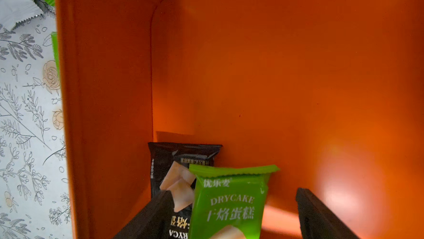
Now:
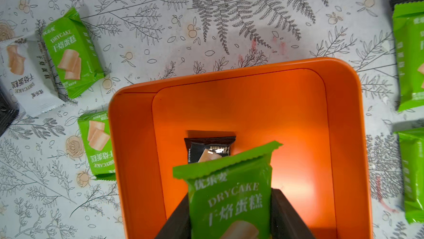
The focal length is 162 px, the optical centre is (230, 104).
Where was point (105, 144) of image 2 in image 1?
hidden
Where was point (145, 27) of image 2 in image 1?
out of view
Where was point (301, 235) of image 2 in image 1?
on the gripper
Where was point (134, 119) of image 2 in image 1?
[115, 21]
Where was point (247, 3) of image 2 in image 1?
out of view
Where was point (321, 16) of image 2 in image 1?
out of view
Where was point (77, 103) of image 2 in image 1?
hidden
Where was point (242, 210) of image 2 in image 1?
moved
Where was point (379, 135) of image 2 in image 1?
out of view
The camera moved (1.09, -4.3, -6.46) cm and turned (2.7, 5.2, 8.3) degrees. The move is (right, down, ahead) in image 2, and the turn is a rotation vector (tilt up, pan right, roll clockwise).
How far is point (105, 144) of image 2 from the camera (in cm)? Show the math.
Same point in image 1: hidden, so can't triangulate
Depth ≈ 18.1 cm
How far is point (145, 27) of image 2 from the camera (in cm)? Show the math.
Same point in image 1: out of view, so can't triangulate
Depth ≈ 18.1 cm
